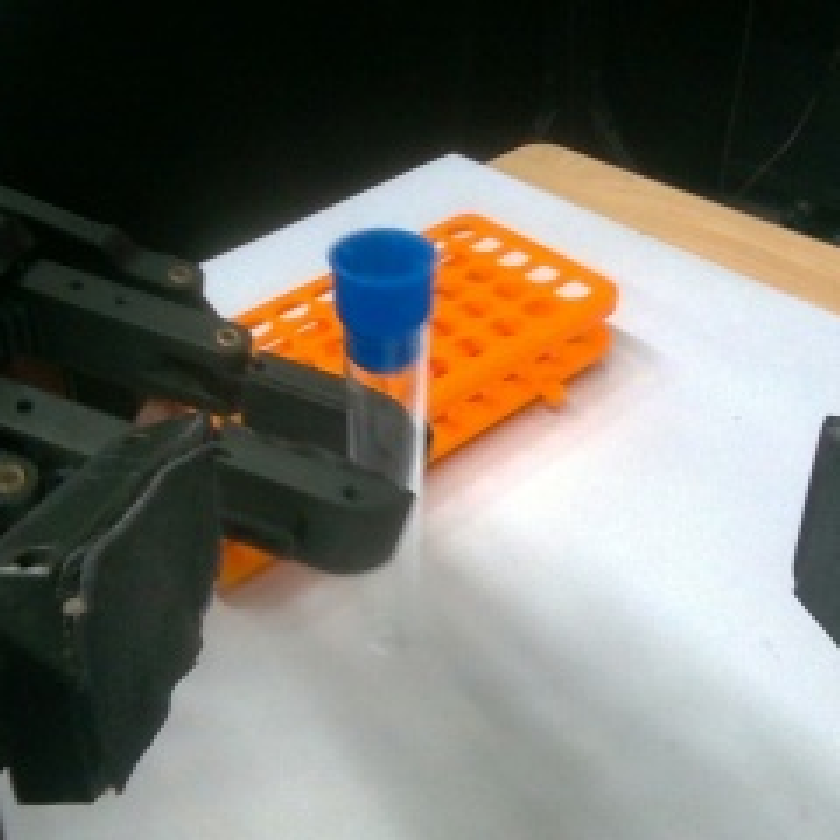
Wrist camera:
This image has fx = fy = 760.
1. Pretend the robot grabs the orange rack seen at [523, 306] and brings it to the blue cap seen at [386, 257]. Does the gripper carry it left or right in the frame?
left
2. which direction in depth does the orange rack seen at [523, 306] travel to get to the blue cap seen at [386, 257]: farther from the camera or closer to it?
closer
